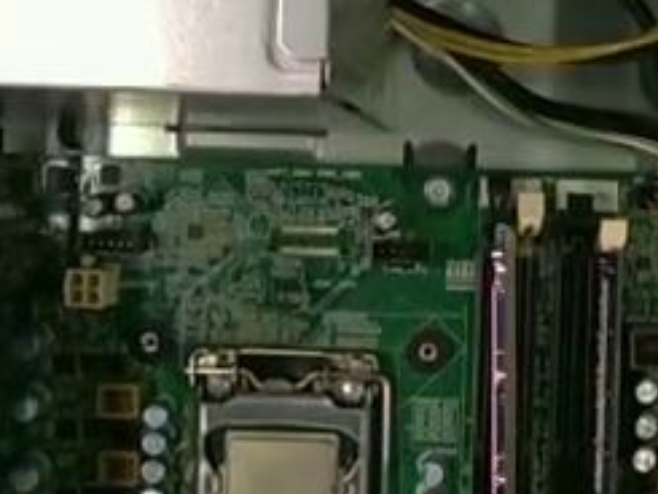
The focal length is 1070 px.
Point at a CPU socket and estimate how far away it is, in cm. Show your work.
Pixel: (288, 438)
Edges: (199, 477), (374, 481)
Size in pixels = √((374 - 199)² + (481 - 477)²) = 175 px
Actual size ≈ 4.6 cm
Distance from the camera = focal length · actual size / size in pixels = 1070 · 4.6 / 175 = 28.1 cm
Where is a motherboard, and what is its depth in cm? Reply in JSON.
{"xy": [192, 420], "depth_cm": 28.4}
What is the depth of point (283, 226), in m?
0.285
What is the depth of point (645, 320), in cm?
28.4
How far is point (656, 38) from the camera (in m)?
0.251
